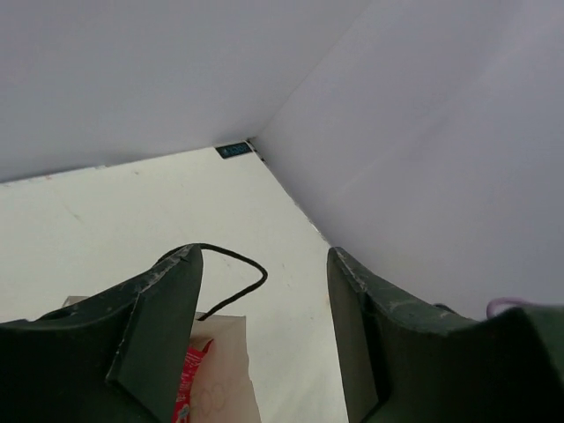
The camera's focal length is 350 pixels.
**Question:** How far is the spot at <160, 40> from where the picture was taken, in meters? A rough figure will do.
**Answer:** It's about 0.41m away.

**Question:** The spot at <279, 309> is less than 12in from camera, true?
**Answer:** No

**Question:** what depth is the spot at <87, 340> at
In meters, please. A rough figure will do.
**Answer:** Approximately 0.06m.

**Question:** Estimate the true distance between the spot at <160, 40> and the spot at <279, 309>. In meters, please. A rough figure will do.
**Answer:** About 0.44m apart.

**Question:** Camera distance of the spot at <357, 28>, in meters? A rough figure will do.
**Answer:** The spot at <357, 28> sits about 0.68m away.

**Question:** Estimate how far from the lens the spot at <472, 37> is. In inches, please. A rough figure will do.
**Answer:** Its depth is about 23in.

